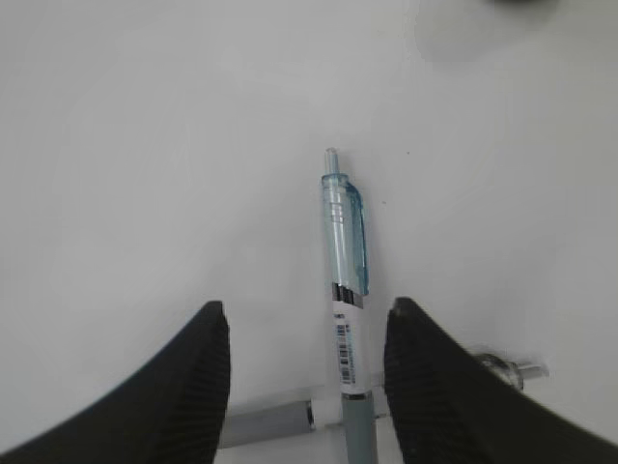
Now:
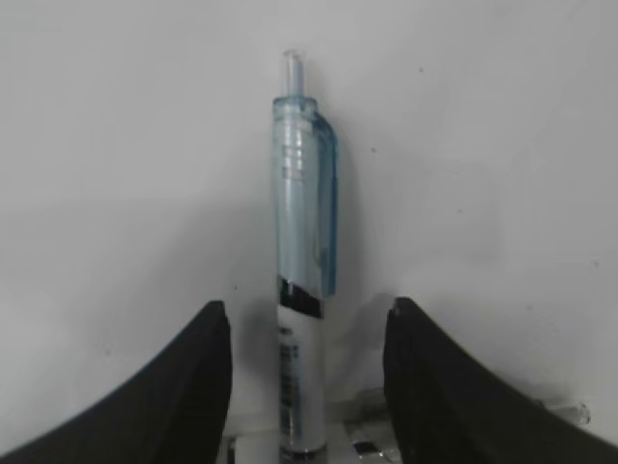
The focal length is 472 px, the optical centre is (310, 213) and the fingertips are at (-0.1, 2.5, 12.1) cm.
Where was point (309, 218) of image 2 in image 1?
[348, 245]
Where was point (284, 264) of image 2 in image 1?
[335, 274]
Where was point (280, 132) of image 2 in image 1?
[327, 195]
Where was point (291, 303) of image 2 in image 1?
[342, 298]
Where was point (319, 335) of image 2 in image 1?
[362, 318]
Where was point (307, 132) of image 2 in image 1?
[343, 194]
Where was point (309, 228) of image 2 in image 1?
[349, 251]
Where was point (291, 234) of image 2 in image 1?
[338, 255]
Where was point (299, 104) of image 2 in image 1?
[337, 178]
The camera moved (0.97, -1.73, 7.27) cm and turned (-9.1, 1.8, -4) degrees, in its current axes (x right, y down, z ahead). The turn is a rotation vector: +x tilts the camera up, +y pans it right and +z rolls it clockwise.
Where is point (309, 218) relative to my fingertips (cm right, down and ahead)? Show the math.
Match in image 1: (348, 245)
Lens distortion: small
Corrected for the turn = (348, 245) rotated by (9.1, -1.8, 4) degrees = (333, 172)
Shift in y = 172 − 218 = -46 px
Pixels from centre = 172 − 213 = -41 px
Depth = (focal length × move down − pixels from centre × move ahead) ÷ shift = (472 × (-1.73) − (-41) × 7.27) ÷ (-46) = (-816.56 − (-298.07)) ÷ (-46) = -518.49 ÷ (-46) = 11.3 cm
Right of the camera = (x − centre x) × depth ÷ focal length = (309 − 310) × 11.3 ÷ 472 = 0.0 cm
Down from the camera = (y − centre y) × depth ÷ focal length = (218 − 213) × 11.3 ÷ 472 = 0.1 cm
From the fingertips = (right, down, depth) − fingertips = (0.0, 0.1, 11.3) − (-0.1, 2.5, 12.1) = (0.1, -2.4, -0.8) cm
Between the fingers? no
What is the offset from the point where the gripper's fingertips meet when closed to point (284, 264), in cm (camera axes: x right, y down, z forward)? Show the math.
Match in image 1: (335, 274)
Lens distortion: small
Corrected for the turn = (335, 274) rotated by (9.1, -1.8, 4) degrees = (318, 200)
Shift in y = 200 − 264 = -64 px
Pixels from centre = 200 − 213 = -13 px
Depth = (focal length × move down − pixels from centre × move ahead) ÷ shift = (472 × (-1.73) − (-13) × 7.27) ÷ (-64) = (-816.56 − (-94.51)) ÷ (-64) = -722.05 ÷ (-64) = 11.3 cm
Right of the camera = (x − centre x) × depth ÷ focal length = (284 − 310) × 11.3 ÷ 472 = -0.6 cm
Down from the camera = (y − centre y) × depth ÷ focal length = (264 − 213) × 11.3 ÷ 472 = 1.2 cm
From the fingertips = (right, down, depth) − fingertips = (-0.6, 1.2, 11.3) − (-0.1, 2.5, 12.1) = (-0.5, -1.3, -0.8) cm
Between the fingers? maybe
